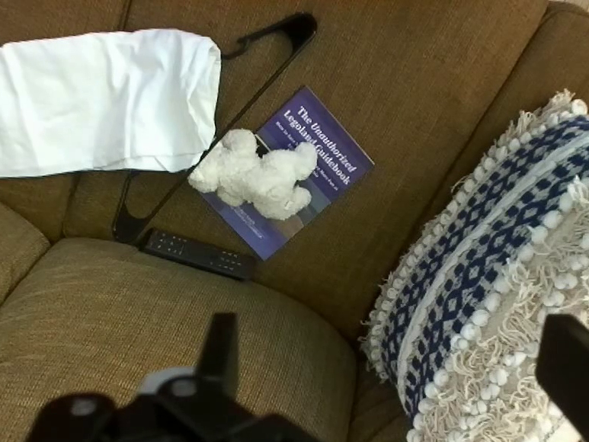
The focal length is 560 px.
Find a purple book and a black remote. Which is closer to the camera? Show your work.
Purple book: pixel (302, 123), depth ≈ 82.4 cm
Black remote: pixel (176, 248), depth ≈ 91.6 cm
Comparison: 82.4 < 91.6
Closer to the camera: purple book
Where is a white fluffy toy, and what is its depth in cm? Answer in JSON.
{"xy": [254, 180], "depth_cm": 79.8}
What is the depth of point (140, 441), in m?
0.110
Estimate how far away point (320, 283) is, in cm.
92.0
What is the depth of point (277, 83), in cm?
81.0
